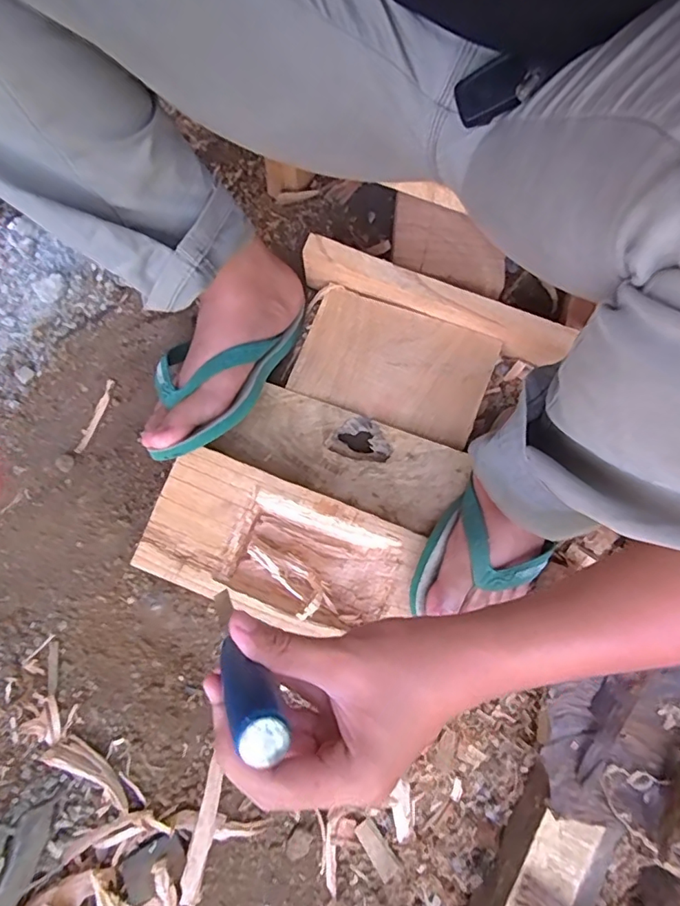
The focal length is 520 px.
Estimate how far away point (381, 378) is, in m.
0.535
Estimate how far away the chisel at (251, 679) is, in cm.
29.5
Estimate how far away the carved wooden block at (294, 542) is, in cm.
46.2
